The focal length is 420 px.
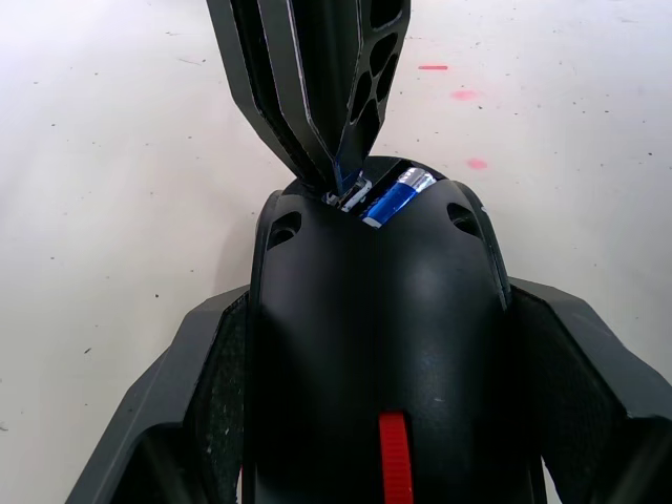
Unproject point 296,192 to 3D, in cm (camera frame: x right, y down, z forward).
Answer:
(-1.0, -1.6, 10.3)

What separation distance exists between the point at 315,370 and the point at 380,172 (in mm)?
54

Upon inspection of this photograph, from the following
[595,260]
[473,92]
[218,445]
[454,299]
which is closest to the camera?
[218,445]

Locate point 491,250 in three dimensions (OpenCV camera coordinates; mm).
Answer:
(36, -1, 95)

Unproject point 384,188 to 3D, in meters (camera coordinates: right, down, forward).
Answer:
(0.012, -0.017, 0.103)

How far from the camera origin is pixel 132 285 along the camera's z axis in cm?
11.8

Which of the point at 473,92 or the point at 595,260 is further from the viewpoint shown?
the point at 473,92

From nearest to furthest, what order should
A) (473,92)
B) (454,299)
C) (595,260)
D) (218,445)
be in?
(218,445) < (454,299) < (595,260) < (473,92)

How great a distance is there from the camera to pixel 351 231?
3.79 inches

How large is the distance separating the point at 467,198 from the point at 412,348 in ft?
0.142

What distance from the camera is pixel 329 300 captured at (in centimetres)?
8.4

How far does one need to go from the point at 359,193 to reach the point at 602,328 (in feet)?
0.195

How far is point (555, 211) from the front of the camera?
12.2 centimetres

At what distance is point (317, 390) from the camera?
7.6 centimetres

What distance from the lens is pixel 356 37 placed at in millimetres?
67

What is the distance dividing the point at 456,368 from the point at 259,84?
0.209 feet

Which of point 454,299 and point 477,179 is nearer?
point 454,299

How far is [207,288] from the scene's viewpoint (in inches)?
4.54

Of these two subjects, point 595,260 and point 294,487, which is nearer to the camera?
point 294,487

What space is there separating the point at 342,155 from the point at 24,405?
9.8 cm

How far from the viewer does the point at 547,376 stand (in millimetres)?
71

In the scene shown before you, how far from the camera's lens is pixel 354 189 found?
0.104 m

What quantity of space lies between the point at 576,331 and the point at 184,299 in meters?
0.094
